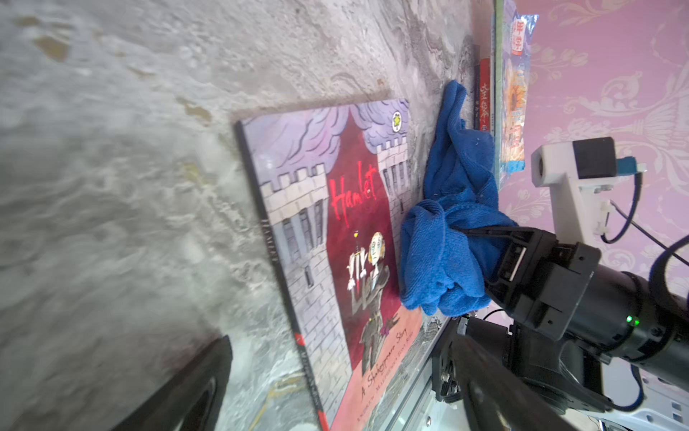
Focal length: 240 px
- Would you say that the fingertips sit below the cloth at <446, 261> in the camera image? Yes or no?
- yes
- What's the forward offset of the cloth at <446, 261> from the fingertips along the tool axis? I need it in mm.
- 94 millimetres
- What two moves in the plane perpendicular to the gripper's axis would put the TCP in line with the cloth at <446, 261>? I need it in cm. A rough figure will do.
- right by 8 centimetres / down by 3 centimetres
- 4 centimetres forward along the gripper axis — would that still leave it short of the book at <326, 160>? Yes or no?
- yes
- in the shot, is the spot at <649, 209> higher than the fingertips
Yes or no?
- yes
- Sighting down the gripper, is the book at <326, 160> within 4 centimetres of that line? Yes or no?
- no
